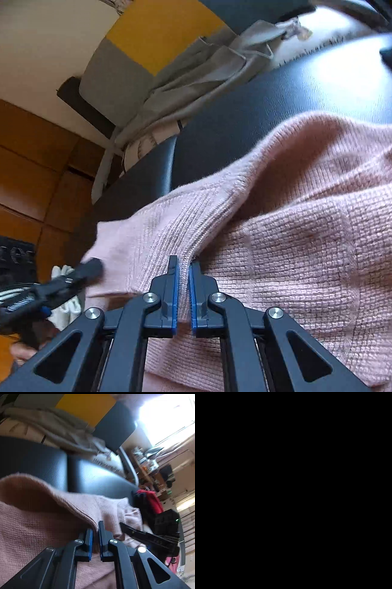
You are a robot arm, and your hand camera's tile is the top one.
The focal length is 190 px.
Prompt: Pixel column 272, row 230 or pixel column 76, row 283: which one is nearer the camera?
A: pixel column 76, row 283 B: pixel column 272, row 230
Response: B

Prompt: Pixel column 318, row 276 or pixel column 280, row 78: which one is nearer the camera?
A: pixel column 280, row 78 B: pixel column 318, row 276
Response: B

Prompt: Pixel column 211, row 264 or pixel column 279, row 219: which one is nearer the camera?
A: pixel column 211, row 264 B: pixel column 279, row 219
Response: B

